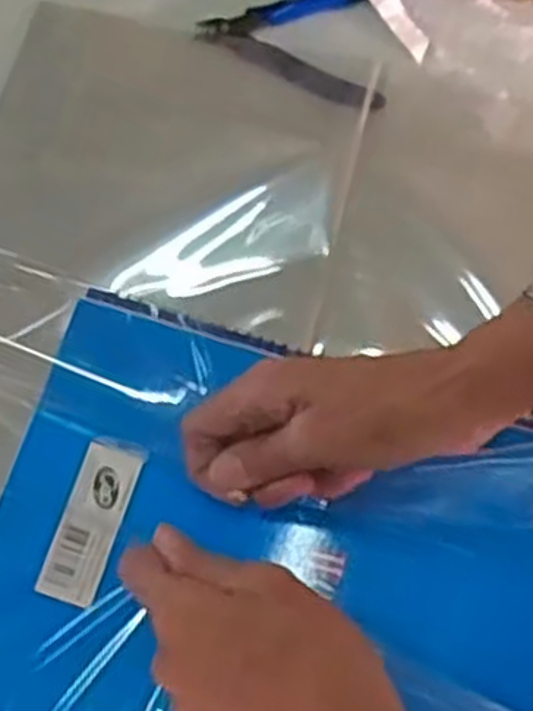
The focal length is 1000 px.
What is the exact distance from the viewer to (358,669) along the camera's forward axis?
0.353 metres

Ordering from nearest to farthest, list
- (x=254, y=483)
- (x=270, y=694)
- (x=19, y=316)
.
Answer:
(x=270, y=694)
(x=254, y=483)
(x=19, y=316)

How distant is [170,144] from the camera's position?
0.588 metres

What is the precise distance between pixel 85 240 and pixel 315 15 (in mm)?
192

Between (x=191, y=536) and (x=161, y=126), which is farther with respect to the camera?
(x=161, y=126)

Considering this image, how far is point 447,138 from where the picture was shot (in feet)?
1.893

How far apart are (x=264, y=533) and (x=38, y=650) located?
11.0 cm

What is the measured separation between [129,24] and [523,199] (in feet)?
0.845

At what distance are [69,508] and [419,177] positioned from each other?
0.273 metres

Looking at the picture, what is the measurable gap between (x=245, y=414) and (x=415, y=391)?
7.7cm

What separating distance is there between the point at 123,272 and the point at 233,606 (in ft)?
0.807

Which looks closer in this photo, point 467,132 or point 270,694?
point 270,694

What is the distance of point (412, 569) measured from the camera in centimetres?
46.2

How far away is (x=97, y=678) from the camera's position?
42.3 cm

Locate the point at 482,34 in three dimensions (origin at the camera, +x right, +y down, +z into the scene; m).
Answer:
(0.126, -0.189, 0.591)

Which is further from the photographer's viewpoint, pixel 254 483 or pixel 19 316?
pixel 19 316

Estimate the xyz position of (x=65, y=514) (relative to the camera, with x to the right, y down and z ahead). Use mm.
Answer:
(-92, 72, 448)

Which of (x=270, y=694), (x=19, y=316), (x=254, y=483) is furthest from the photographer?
(x=19, y=316)

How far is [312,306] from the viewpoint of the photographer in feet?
1.812

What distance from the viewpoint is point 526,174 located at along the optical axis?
0.579 metres

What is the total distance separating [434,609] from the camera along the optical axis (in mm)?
457

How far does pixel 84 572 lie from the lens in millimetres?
441

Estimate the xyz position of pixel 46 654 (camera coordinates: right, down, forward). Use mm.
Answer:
(-95, 129, 427)
